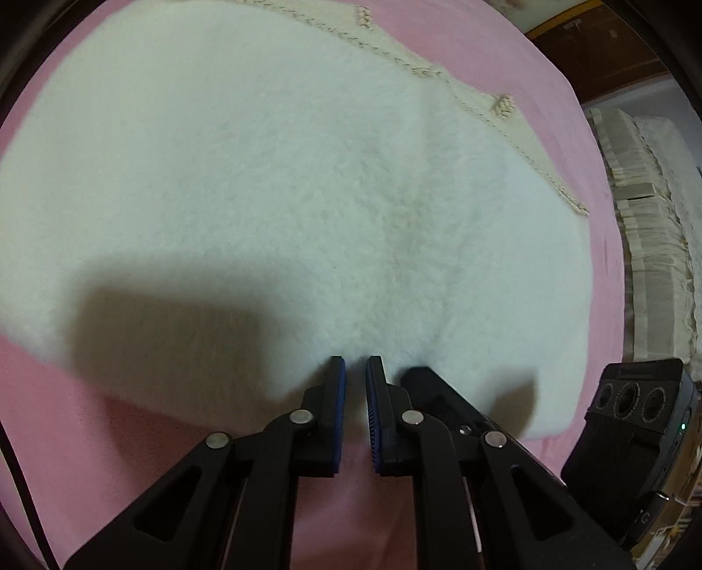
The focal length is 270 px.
camera-to-spot at pixel (369, 257) distance: 145 mm
3D dist the spot at pixel (199, 231) to the spot at pixel (341, 241): 74 mm
proximity winner the spot at pixel (319, 139) vs the spot at pixel (275, 443): the spot at pixel (275, 443)
the spot at pixel (209, 117) camera range: 118 mm
